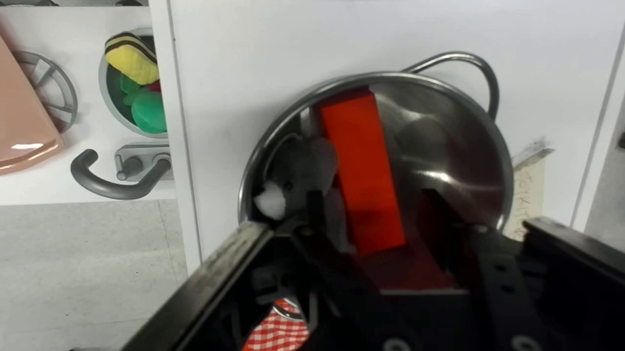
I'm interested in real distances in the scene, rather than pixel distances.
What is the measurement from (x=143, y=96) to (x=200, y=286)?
53.7cm

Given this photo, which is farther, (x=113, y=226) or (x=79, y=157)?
(x=113, y=226)

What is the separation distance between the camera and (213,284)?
96mm

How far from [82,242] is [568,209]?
1297 millimetres

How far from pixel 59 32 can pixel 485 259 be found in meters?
0.627

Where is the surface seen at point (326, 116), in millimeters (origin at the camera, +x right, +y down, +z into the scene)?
(7, -29, 174)

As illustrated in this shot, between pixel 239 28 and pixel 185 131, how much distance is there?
0.062 m

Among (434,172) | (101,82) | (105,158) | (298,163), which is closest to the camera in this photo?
(298,163)

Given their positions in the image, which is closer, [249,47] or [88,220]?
[249,47]

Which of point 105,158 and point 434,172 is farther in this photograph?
point 105,158

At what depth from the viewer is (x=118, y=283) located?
3.949 feet

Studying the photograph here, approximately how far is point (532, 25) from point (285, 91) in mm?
133

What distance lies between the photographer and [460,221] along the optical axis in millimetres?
135

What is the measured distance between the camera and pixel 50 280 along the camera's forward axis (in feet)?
3.892

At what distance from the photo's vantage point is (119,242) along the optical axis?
3.769 ft

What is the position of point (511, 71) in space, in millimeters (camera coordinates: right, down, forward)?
(108, -56, 193)

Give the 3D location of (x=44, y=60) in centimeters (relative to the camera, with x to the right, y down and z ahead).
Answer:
(-38.4, -16.6, 51.6)

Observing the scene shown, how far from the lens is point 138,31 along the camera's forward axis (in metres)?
0.519

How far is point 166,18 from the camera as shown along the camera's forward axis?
0.574 ft

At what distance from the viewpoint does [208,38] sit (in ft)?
0.593

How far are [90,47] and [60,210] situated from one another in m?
0.791

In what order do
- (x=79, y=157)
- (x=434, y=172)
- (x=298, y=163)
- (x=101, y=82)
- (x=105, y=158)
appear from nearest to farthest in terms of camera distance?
(x=298, y=163), (x=434, y=172), (x=79, y=157), (x=101, y=82), (x=105, y=158)

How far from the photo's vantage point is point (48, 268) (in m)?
1.171
